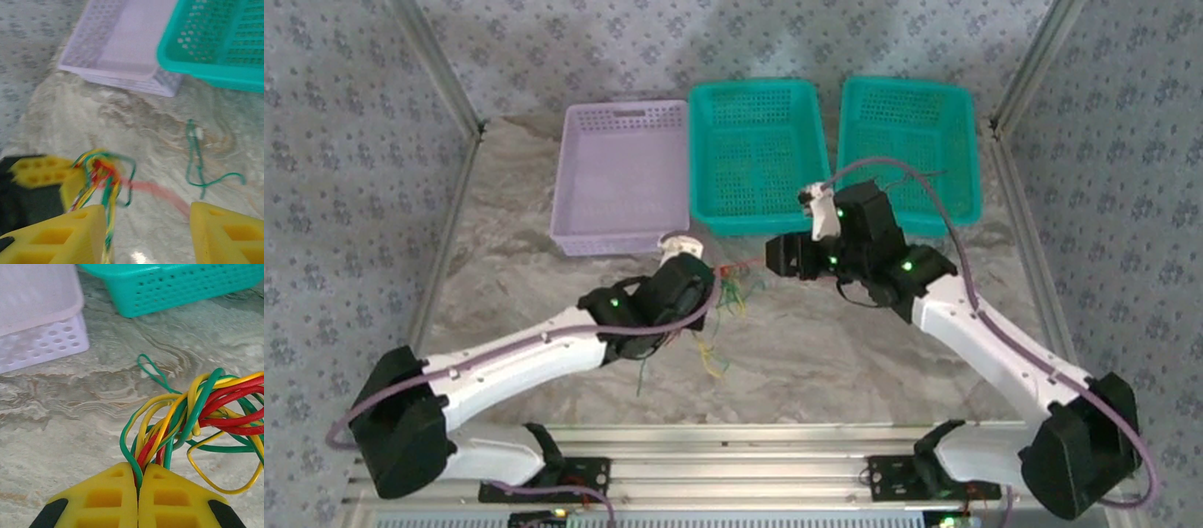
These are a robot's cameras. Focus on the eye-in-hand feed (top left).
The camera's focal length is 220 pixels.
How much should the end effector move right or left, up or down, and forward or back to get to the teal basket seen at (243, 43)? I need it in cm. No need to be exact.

right by 15; up by 6; forward by 28

